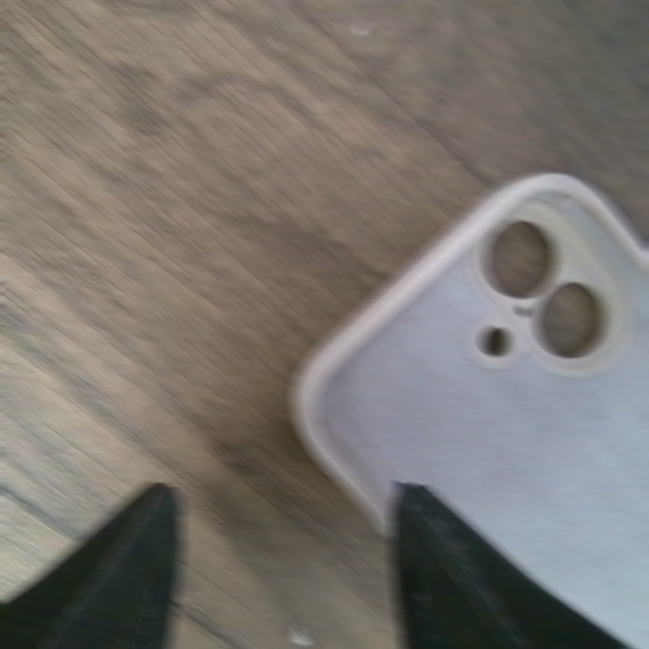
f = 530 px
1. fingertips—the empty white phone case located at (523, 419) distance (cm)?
Approximately 5.6 cm
